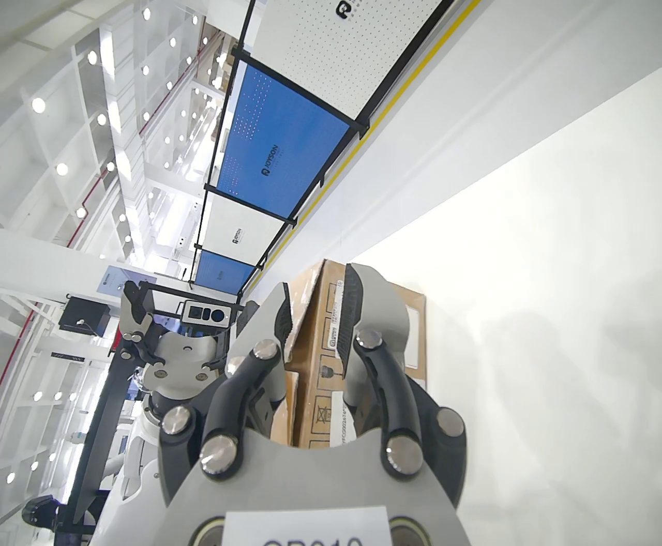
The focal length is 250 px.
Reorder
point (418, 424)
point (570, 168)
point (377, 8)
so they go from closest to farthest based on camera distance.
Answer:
point (418, 424) → point (570, 168) → point (377, 8)

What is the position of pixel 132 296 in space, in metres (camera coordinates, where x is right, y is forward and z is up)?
(-0.183, 0.238, -0.022)

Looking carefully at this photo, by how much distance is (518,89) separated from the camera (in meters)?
1.003

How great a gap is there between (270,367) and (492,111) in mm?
1514

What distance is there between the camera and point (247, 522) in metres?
0.050

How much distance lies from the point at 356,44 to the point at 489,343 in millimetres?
2180

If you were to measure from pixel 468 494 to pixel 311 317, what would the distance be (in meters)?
0.230

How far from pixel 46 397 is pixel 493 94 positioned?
21.812 ft

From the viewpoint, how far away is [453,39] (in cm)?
148.3

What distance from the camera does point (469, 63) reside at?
1.308m

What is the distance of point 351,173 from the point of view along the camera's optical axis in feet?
7.148

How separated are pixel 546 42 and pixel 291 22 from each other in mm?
1488

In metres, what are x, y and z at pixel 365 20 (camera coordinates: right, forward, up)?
(0.278, 1.529, 1.667)

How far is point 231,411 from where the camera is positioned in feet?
0.220

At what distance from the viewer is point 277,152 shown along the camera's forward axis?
2388 mm

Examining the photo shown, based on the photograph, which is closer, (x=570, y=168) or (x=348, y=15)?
(x=570, y=168)

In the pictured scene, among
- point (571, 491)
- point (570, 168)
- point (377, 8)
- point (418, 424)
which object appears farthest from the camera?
point (377, 8)

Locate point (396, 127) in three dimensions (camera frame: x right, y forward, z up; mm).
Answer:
(529, 1766, 1049)

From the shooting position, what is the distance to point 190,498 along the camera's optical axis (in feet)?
0.177

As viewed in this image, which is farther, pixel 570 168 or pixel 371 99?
pixel 371 99

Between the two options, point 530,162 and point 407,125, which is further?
point 407,125

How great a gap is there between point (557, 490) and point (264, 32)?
7.840 ft

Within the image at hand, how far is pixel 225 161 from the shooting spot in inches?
96.99
